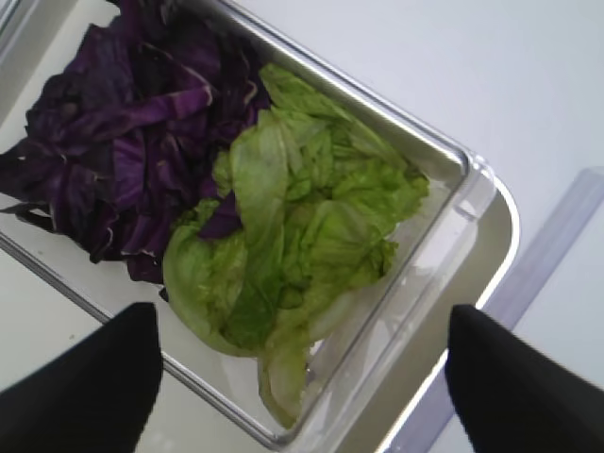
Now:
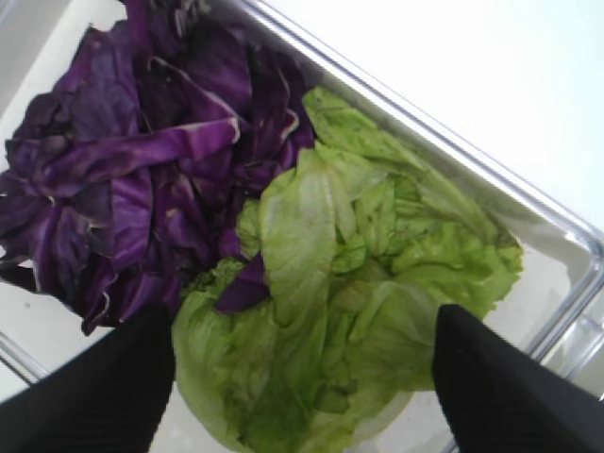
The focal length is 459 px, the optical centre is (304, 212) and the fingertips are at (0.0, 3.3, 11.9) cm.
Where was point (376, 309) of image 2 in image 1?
[320, 221]
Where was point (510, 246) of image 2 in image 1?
[417, 176]
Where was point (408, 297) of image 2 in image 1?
[342, 211]
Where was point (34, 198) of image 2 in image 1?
[49, 158]
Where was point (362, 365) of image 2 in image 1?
[312, 267]
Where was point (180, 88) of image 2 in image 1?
[165, 65]
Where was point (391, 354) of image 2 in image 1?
[332, 257]
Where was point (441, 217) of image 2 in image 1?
[366, 158]
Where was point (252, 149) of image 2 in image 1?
[222, 111]
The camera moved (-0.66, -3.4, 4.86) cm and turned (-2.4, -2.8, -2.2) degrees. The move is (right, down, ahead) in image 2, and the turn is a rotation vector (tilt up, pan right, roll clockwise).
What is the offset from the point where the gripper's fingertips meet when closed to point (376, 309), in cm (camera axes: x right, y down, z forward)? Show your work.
Same point in image 1: (320, 221)
Lens distortion: small
Corrected for the turn = (320, 221) rotated by (2.4, 2.8, 2.2) degrees = (343, 203)
Parallax in y = 203 - 309 = -106 px
Pixels from centre = 203 - 212 = -9 px
Depth = (focal length * move down - pixels from centre * move ahead) / parallax = (459 * (-3.4) - (-9) * 4.86) / (-106) = (-1560.6 - (-43.74)) / (-106) = -1516.86 / (-106) = 14.3 cm
Right of the camera = (x - centre x) * depth / focal length = (376 - 304) * 14.3 / 459 = 2.2 cm
Down from the camera = (y - centre y) * depth / focal length = (309 - 212) * 14.3 / 459 = 3.0 cm
Offset = (right, down, depth) - fingertips = (2.2, 3.0, 14.3) - (0.0, 3.3, 11.9) = (2.2, -0.3, 2.4) cm
Between the fingers? no
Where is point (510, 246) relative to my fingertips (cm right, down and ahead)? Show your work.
Same point in image 1: (417, 176)
Lens distortion: small
Corrected for the turn = (417, 176) rotated by (2.4, 2.8, 2.2) degrees = (443, 161)
Parallax in y = 161 - 246 = -85 px
Pixels from centre = 161 - 212 = -51 px
Depth = (focal length * move down - pixels from centre * move ahead) / parallax = (459 * (-3.4) - (-51) * 4.86) / (-85) = (-1560.6 - (-247.86)) / (-85) = -1312.74 / (-85) = 15.4 cm
Right of the camera = (x - centre x) * depth / focal length = (510 - 304) * 15.4 / 459 = 6.9 cm
Down from the camera = (y - centre y) * depth / focal length = (246 - 212) * 15.4 / 459 = 1.1 cm
Offset = (right, down, depth) - fingertips = (6.9, 1.1, 15.4) - (0.0, 3.3, 11.9) = (6.9, -2.2, 3.5) cm
Between the fingers? no
